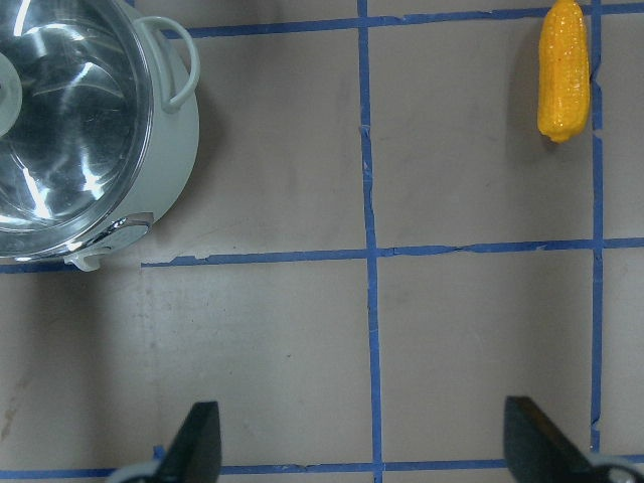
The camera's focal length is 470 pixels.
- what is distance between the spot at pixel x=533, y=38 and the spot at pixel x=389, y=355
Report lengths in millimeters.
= 363
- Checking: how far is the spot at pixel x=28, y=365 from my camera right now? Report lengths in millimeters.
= 526
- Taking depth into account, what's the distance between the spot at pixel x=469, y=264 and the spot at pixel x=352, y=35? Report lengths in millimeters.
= 269
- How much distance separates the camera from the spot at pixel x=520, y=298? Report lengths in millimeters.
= 499
